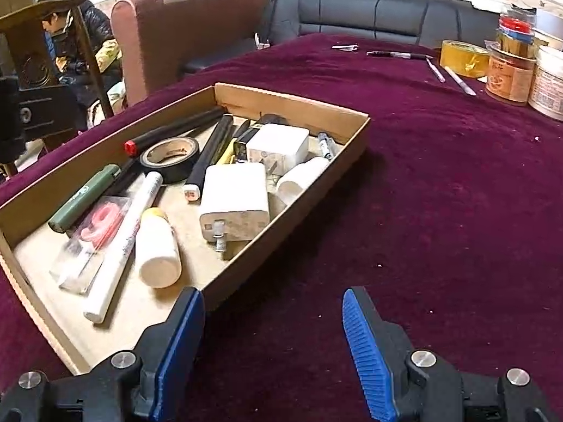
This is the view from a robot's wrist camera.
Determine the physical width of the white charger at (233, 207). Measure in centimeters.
Best guess: 4.4 cm.
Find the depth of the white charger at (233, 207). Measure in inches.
About 8.5 in.
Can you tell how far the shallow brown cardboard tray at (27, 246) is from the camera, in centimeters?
Roughly 23.4 cm from the viewpoint.
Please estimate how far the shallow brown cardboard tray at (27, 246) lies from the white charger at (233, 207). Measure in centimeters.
Roughly 19.1 cm.
